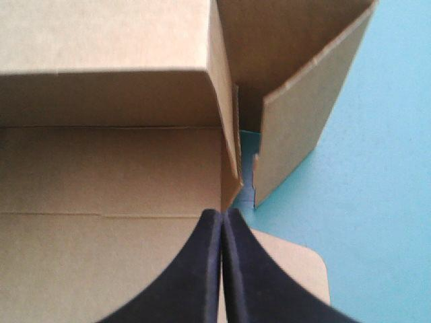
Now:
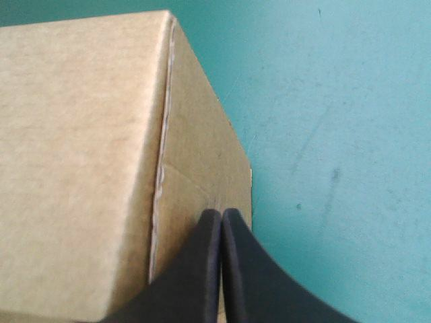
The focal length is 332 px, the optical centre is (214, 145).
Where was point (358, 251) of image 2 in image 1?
[304, 175]
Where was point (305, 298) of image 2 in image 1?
on the gripper
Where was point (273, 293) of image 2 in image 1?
on the gripper
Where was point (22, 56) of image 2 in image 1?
out of view
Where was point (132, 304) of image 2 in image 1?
on the gripper
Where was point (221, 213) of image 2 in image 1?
on the gripper
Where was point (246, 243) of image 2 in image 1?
on the gripper
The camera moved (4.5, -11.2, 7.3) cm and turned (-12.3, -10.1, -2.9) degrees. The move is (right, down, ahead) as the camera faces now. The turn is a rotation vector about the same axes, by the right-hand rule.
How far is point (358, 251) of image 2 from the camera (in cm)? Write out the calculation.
Same point in image 1: (304, 175)
Lens distortion: small
Corrected for the turn = (304, 175) rotated by (12.3, 10.1, 2.9) degrees = (371, 109)
Shift in y = 109 - 251 = -142 px
Pixels from centre = 109 - 145 = -36 px
Depth = (focal length * move down - pixels from centre * move ahead) / shift = (332 * (-11.2) - (-36) * 7.3) / (-142) = (-3718.4 - (-262.8)) / (-142) = -3455.6 / (-142) = 24.3 cm
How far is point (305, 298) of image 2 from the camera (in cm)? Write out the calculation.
Same point in image 1: it moves with the camera, so can't triangulate
Depth by eye ~ 6.7 cm
